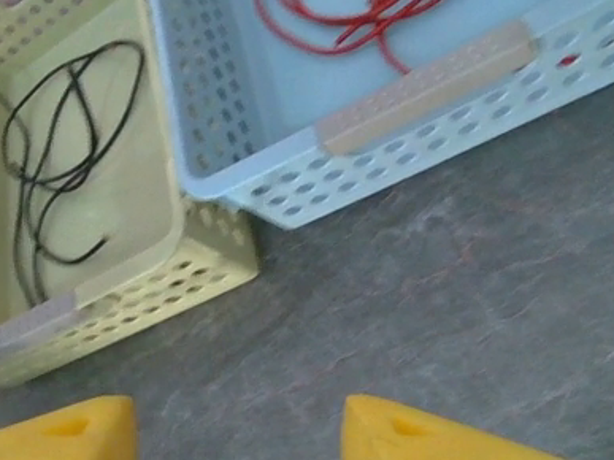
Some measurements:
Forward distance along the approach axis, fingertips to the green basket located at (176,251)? Close to 6.0 in.
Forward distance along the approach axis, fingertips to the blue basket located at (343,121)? Close to 5.8 in.
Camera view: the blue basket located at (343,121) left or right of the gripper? Going by the photo, right.
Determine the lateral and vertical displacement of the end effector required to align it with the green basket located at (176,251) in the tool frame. It's 1.0 in to the left and 2.5 in down in the gripper's frame.
